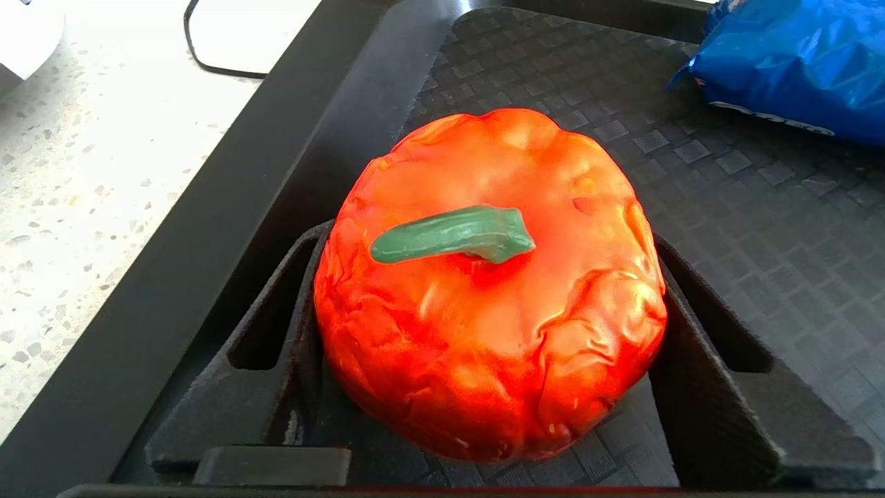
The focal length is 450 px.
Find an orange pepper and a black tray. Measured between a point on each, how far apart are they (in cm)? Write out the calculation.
Orange pepper: at (489, 282), depth ~ 8.1 cm
Black tray: at (760, 194), depth ~ 16.3 cm
Difference in the image plane ~ 11.2 cm
Depth difference = 16.3 - 8.1 = 8.2 cm
Straight-line distance = sqrt(difference in the image plane**2 + depth difference**2) = sqrt(11.2**2 + 8.2**2) = 13.9 cm
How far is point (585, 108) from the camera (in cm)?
18.6
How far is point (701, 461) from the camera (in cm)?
8.0
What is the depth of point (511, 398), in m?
0.07
